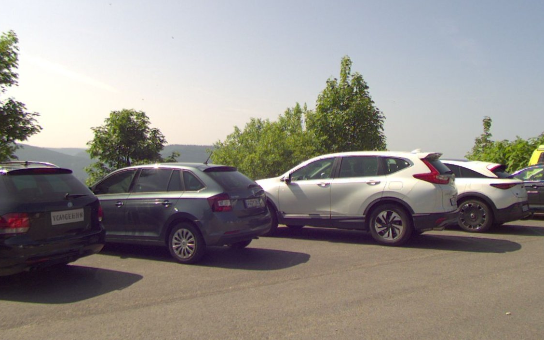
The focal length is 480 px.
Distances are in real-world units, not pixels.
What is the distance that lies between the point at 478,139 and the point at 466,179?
14940mm

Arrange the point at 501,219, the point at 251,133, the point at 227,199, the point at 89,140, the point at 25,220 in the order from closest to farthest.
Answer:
1. the point at 25,220
2. the point at 227,199
3. the point at 501,219
4. the point at 251,133
5. the point at 89,140

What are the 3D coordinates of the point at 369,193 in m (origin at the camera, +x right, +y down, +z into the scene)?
(1.73, 0.40, 8.74)

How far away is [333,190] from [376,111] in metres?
9.26

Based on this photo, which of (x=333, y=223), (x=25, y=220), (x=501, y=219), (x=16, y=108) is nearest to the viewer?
(x=25, y=220)

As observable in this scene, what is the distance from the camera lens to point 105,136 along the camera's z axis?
20.4m

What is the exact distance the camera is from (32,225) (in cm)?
528

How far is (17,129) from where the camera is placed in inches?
551

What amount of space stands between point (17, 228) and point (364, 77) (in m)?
14.5

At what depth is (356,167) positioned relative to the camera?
9.93 metres

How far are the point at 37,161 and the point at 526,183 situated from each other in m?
9.71

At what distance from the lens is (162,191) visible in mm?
7191

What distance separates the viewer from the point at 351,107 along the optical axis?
1631 cm

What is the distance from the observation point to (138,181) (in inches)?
297

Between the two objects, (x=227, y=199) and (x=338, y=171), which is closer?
(x=227, y=199)

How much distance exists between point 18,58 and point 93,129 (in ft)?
13.8

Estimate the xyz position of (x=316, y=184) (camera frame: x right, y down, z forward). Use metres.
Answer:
(0.84, 0.26, 9.26)

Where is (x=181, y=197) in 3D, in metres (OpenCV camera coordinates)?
(-1.34, 0.40, 7.04)

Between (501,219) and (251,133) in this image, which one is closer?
(501,219)

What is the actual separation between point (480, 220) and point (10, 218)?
8.81m

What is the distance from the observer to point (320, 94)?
17.6m

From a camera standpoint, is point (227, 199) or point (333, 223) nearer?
point (227, 199)

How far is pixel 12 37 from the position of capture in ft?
48.7
